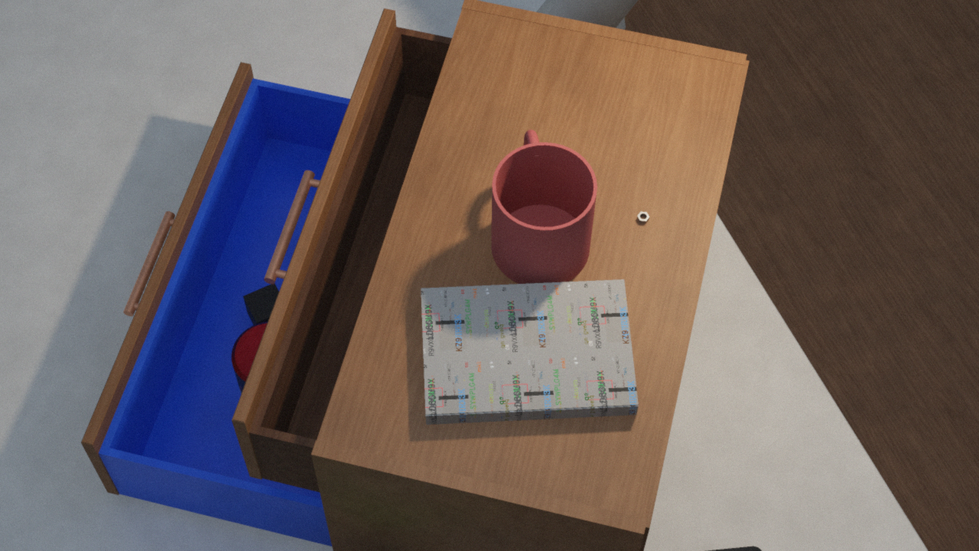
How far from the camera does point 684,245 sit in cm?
141.3

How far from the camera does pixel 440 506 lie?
1334 mm

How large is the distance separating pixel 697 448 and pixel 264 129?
61.2cm

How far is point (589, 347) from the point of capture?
1339mm

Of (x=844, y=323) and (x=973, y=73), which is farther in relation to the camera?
(x=973, y=73)

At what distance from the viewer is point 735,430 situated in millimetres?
1648

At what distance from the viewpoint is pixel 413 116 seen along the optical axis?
5.429 feet

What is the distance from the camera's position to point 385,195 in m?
1.60

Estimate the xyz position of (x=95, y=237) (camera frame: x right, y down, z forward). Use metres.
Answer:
(-0.446, -0.043, 1.762)

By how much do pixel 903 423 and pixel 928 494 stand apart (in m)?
0.12

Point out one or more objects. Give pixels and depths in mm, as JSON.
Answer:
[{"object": "book", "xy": [527, 352], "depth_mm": 1337}]

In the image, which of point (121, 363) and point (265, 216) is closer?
point (121, 363)

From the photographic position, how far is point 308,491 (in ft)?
5.22

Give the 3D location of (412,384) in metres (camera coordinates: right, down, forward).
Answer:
(-0.066, 0.094, 1.341)

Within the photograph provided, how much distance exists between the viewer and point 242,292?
1709 millimetres

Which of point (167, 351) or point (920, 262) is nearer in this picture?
point (167, 351)

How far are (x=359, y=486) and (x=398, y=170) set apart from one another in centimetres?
40.3

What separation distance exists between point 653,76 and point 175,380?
597mm
